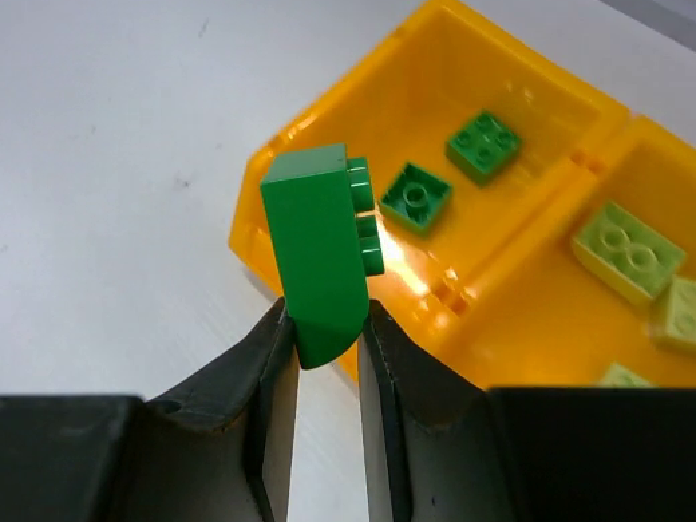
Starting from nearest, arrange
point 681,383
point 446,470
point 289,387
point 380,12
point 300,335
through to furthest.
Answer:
point 446,470 → point 289,387 → point 300,335 → point 681,383 → point 380,12

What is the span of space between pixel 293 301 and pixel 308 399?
7.53 inches

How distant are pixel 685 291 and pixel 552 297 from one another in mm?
62

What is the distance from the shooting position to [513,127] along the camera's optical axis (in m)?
0.30

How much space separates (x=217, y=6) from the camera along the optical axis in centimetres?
40.0

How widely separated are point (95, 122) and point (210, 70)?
3.76 inches

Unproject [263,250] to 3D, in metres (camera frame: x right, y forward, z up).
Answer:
(-0.046, 0.285, 0.006)

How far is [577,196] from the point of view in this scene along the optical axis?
23.2cm

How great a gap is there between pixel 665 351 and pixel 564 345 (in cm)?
4.9

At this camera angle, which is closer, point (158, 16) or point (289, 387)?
point (289, 387)

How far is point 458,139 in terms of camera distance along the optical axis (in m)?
0.31

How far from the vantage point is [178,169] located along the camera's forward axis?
359 mm

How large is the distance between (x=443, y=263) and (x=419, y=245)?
1.7 centimetres

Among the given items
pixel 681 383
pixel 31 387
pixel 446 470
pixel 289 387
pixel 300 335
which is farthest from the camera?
pixel 31 387

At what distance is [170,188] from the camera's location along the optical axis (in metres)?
0.35

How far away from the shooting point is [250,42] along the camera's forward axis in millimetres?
383

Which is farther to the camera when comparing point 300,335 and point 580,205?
point 580,205

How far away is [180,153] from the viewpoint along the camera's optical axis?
0.36 m

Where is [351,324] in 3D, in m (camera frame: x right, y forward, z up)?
(0.001, 0.124, -0.015)

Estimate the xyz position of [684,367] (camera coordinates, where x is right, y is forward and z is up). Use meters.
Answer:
(0.170, 0.274, -0.054)

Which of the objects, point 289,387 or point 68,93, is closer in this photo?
point 289,387

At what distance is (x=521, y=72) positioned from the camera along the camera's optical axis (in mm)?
263

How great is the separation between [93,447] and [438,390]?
0.06 meters
